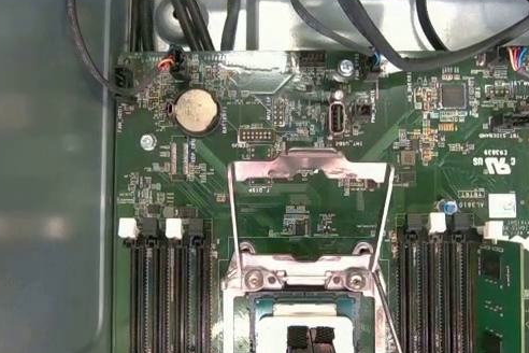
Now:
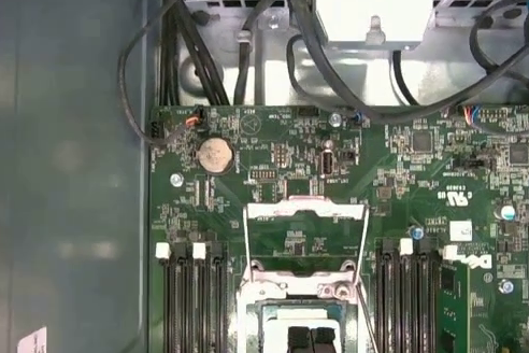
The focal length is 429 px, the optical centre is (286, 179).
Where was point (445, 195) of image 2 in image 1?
[482, 161]
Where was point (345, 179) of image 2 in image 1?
[358, 141]
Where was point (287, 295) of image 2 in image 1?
[286, 285]
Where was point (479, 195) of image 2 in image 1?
[524, 161]
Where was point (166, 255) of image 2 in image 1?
[131, 234]
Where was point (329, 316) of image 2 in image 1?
[339, 313]
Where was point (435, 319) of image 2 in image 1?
[473, 315]
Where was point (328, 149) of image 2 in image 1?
[338, 100]
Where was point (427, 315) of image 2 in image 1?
[461, 312]
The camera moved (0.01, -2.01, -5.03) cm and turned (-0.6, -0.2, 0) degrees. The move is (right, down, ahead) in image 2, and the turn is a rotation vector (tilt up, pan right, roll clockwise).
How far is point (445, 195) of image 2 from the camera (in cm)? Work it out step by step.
In image 1: (482, 161)
Lens distortion: small
Corrected for the turn = (482, 161) rotated by (0.6, 0.2, 0) degrees = (484, 156)
Parallax in x = 484 - 445 = 39 px
Pixels from centre = 484 - 286 = 198 px
Depth = (focal length · move right - pixels from centre · move ahead) / parallax = (429 · 0.01 - 198 · (-5.03)) / 39 = (4.29 - (-995.94)) / 39 = 1000.23 / 39 = 25.6 cm
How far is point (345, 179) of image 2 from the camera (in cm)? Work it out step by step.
In image 1: (358, 141)
Lens distortion: small
Corrected for the turn = (358, 141) rotated by (0.6, 0.2, 0) degrees = (360, 136)
Parallax in y = 136 - 179 = -43 px
Pixels from centre = 136 - 179 = -43 px
Depth = (focal length · move down - pixels from centre · move ahead) / parallax = (429 · (-2.01) - (-43) · (-5.03)) / (-43) = (-862.29 - 216.29) / (-43) = -1078.58 / (-43) = 25.1 cm
